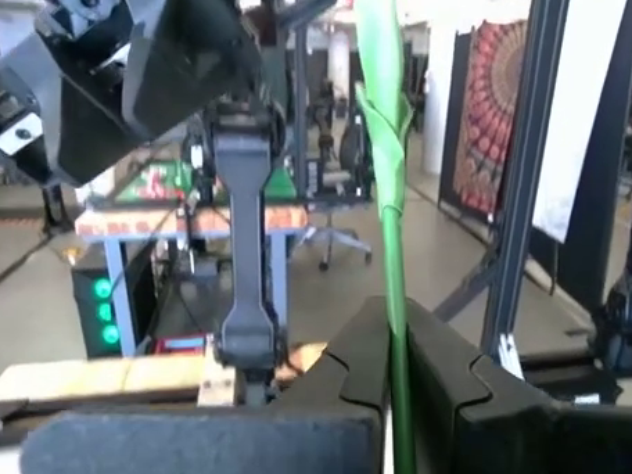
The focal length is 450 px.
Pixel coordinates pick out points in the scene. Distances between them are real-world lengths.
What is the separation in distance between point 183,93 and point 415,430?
0.464 feet

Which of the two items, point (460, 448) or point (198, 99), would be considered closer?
point (460, 448)

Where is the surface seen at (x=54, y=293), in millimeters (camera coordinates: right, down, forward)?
(-1657, 359, 2978)

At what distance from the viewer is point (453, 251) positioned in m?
3.60

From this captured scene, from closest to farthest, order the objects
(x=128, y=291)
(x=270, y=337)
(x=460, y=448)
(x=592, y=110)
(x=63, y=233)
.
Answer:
(x=460, y=448)
(x=270, y=337)
(x=128, y=291)
(x=592, y=110)
(x=63, y=233)

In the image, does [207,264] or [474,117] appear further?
[474,117]

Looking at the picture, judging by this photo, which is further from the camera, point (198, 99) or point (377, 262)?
point (377, 262)

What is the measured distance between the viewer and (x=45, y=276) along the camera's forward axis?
3.19 metres

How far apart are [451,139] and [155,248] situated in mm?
2741

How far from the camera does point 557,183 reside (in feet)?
8.25

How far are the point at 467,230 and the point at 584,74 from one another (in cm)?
196.3

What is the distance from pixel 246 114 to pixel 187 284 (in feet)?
6.78

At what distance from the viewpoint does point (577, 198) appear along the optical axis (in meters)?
2.40

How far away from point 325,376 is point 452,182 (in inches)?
165.48

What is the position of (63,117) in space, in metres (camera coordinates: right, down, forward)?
(-0.089, -0.042, 0.166)

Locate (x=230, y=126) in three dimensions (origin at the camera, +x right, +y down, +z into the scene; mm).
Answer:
(-99, -130, 541)

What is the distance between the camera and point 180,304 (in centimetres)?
225.2

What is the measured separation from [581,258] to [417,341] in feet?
9.16

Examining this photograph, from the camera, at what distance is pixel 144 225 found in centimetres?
158.6

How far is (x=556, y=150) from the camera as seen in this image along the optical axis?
2.50 metres

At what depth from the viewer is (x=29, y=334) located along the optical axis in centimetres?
250.6

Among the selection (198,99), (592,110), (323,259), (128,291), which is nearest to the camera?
(198,99)

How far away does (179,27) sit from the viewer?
0.604 feet
